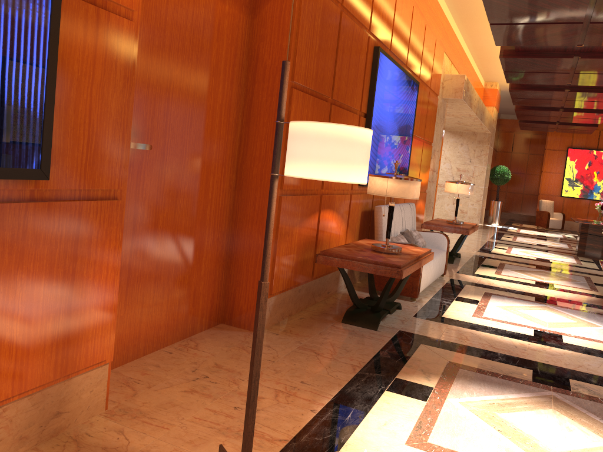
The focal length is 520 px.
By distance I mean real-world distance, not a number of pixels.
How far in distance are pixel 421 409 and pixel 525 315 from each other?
114 inches

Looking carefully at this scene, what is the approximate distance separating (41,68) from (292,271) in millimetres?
2719

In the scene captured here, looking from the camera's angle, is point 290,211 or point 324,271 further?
point 324,271

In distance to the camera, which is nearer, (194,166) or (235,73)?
(194,166)

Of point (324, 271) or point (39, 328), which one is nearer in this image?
point (39, 328)

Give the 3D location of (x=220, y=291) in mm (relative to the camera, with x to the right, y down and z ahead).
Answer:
(-617, 655, 3977)

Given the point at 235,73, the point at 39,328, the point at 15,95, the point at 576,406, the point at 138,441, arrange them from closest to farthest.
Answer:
the point at 15,95, the point at 39,328, the point at 138,441, the point at 576,406, the point at 235,73

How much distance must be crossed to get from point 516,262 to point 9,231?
28.5 feet

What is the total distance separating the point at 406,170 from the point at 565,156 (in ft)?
44.7

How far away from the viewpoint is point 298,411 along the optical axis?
108 inches

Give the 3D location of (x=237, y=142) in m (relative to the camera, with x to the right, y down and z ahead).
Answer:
(-0.48, -0.47, 3.93)

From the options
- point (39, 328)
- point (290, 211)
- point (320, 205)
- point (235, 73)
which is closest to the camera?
point (39, 328)

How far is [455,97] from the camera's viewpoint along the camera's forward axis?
30.3ft

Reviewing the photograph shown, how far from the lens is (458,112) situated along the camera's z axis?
1098 cm

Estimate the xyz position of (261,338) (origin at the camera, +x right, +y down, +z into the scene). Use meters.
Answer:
(-0.15, 0.51, 1.99)

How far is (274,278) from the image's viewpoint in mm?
3954

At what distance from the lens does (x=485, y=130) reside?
14099 millimetres

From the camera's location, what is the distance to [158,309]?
332 cm

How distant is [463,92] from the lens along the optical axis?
9.19 metres

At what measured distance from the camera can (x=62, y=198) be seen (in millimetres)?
2120

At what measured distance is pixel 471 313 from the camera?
516 centimetres

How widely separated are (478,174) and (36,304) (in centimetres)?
1435

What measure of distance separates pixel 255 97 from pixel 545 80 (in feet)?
24.9
